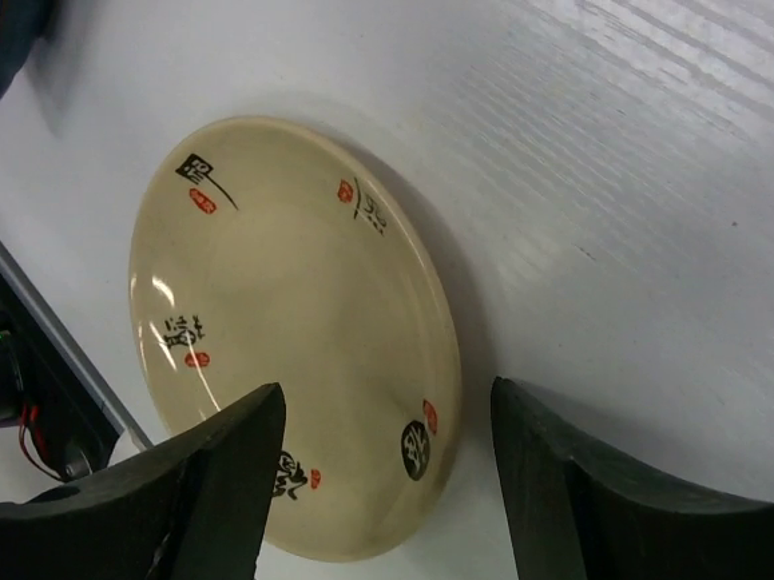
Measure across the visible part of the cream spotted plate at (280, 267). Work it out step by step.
Real size ≈ 15.1 cm
Edges: (223, 122), (368, 556)
Size in pixels = √((368 - 223)² + (556 - 122)²) = 458 px
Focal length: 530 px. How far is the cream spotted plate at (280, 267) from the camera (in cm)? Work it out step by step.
Depth = focal length · real size / size in pixels = 530 · 15.1 / 458 = 17.5 cm
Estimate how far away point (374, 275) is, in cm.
15.5
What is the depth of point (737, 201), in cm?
10.6
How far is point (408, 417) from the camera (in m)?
0.160
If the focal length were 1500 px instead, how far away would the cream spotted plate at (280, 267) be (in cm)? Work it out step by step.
Depth = focal length · real size / size in pixels = 1500 · 15.1 / 458 = 49.5 cm
